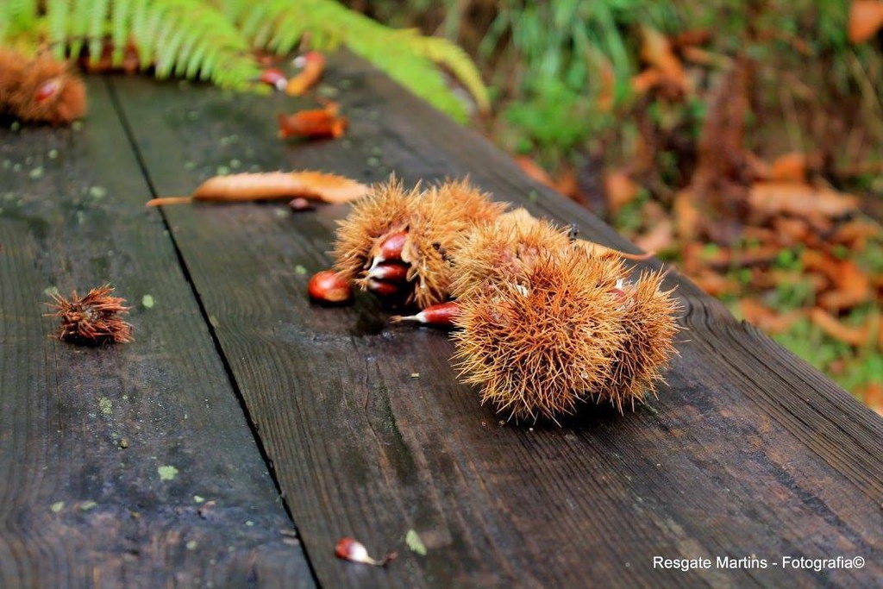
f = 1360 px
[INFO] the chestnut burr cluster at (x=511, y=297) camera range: 61.3 centimeters
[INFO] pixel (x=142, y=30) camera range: 104.0 centimeters
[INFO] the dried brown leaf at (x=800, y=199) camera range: 149.6 centimeters
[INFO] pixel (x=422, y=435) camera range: 61.9 centimeters
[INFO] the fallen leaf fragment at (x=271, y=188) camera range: 82.3 centimeters
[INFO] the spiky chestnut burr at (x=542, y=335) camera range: 60.4 centimeters
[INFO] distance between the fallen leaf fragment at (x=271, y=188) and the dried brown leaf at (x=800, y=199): 83.8 centimeters
